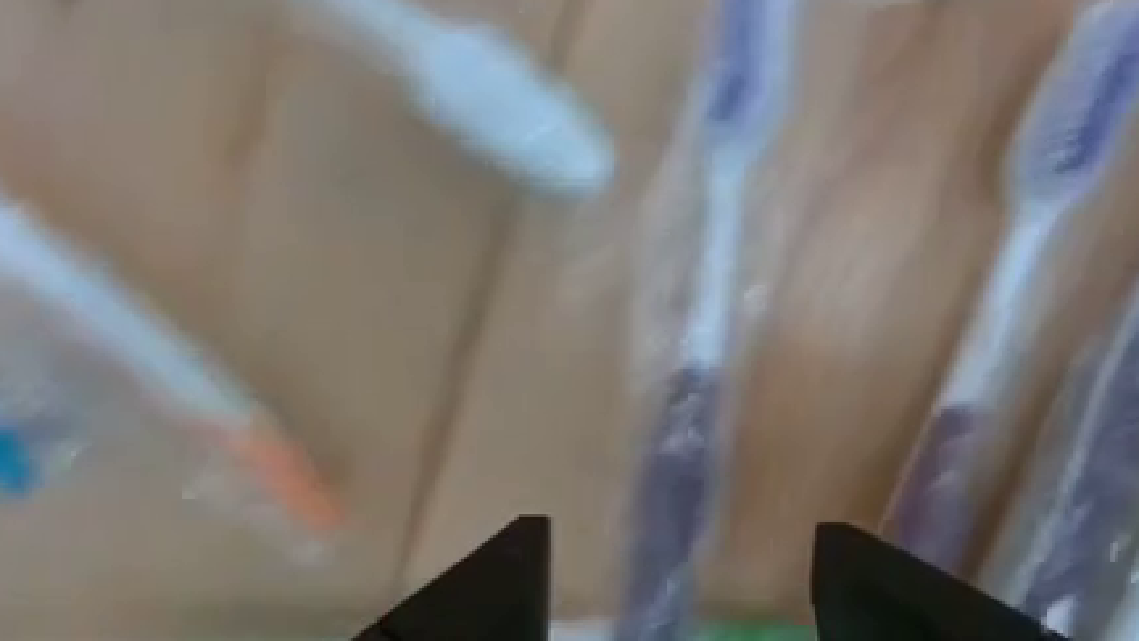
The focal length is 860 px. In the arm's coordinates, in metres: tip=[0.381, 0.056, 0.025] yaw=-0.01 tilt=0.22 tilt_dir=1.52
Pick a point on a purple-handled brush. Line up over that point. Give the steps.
Purple-handled brush: at (678, 499)
Spot straight below the gripper: (664, 487)
Offset right in the image ≈ 0.002 m
Offset up in the image ≈ -0.002 m
Image right, in the arm's axes = (cos(yaw), sin(yaw)) = (cos(-0.01), sin(-0.01)) = (1.000, -0.010)
Image up, in the arm's axes = (-sin(yaw), cos(yaw)) = (0.010, 1.000)
Move = offset right × image right + offset up × image up = 0.002 × (1.000, -0.010) + (-0.002) × (0.010, 1.000) = (0.002, -0.002) m
New position = tip + move = (0.381, 0.056) + (0.002, -0.002) = (0.383, 0.054) m
Length of the move = √(0.002² + (-0.002)²) = 0.003 m
Lined up already (within 0.02 m)? 0.003 < 0.02, so yes
